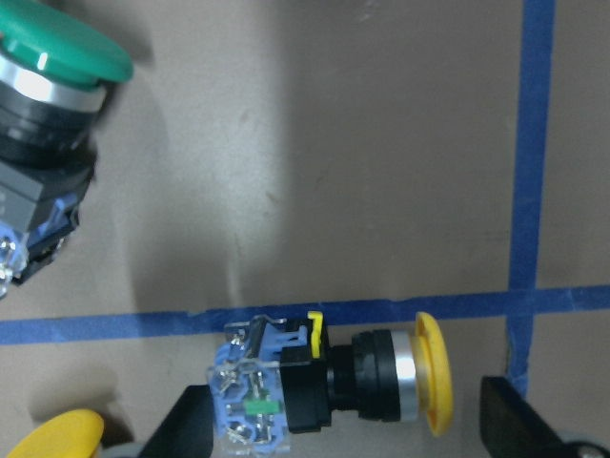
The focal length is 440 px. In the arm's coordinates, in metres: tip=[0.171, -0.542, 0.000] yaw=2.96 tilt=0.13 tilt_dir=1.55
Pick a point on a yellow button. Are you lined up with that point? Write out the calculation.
Yellow button: pixel (334, 386)
Where the gripper would land: (339, 373)
Error right in the picture ≈ -0.004 m
Error up in the picture ≈ 0.015 m (as if seen from straight overhead; perspective puts the point's pixel below the landing spot)
Picture right, in the arm's axes = (cos(yaw), sin(yaw)) = (cos(2.96), sin(2.96)) = (-0.984, 0.181)
Picture up, in the arm's axes = (-sin(yaw), cos(yaw)) = (-0.181, -0.984)
Move = error right × picture right + error up × picture up = -0.004 × (-0.984, 0.181) + 0.015 × (-0.181, -0.984) = (0.001, -0.015) m
Target = tip + move = (0.171, -0.542) + (0.001, -0.015) = (0.172, -0.557) m
Distance to move = √(0.001² + (-0.015)²) = 0.015 m
Lined up (within 0.02 m)? 0.015 < 0.02, so yes
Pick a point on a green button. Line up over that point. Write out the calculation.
Green button: pixel (47, 67)
Where the gripper would land: (339, 373)
Error right in the picture ≈ -0.075 m
Error up in the picture ≈ 0.109 m
Picture right, in the arm's axes = (cos(yaw), sin(yaw)) = (cos(2.96), sin(2.96)) = (-0.984, 0.181)
Picture up, in the arm's axes = (-sin(yaw), cos(yaw)) = (-0.181, -0.984)
Move = error right × picture right + error up × picture up = -0.075 × (-0.984, 0.181) + 0.109 × (-0.181, -0.984) = (0.054, -0.121) m
Target = tip + move = (0.171, -0.542) + (0.054, -0.121) = (0.225, -0.663) m
Distance to move = √(0.054² + (-0.121)²) = 0.133 m
Lined up already (within 0.02 m)? 0.133 ≥ 0.02, so no
